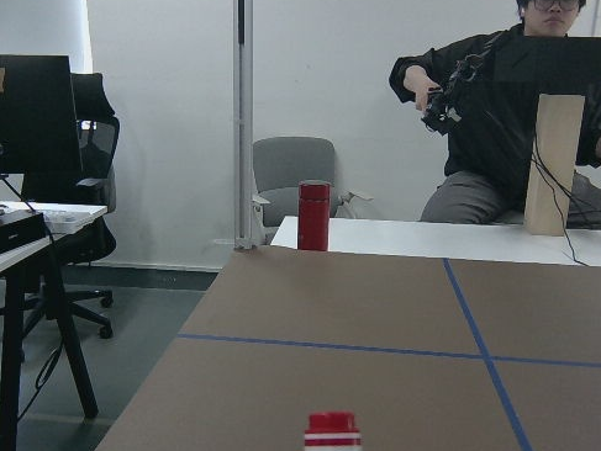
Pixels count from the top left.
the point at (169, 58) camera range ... 277.1 cm
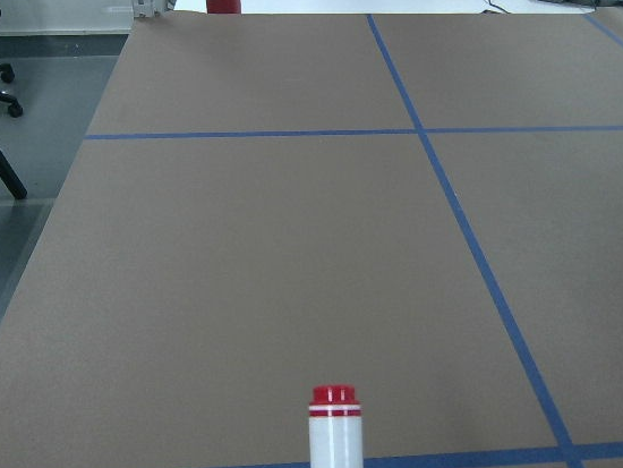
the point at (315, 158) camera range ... 58.9 cm
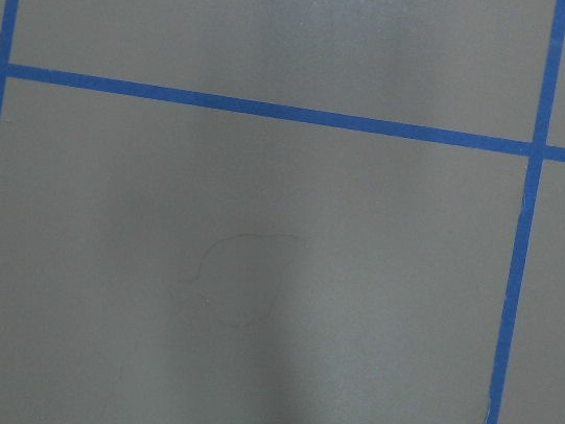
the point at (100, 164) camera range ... 36.2 cm
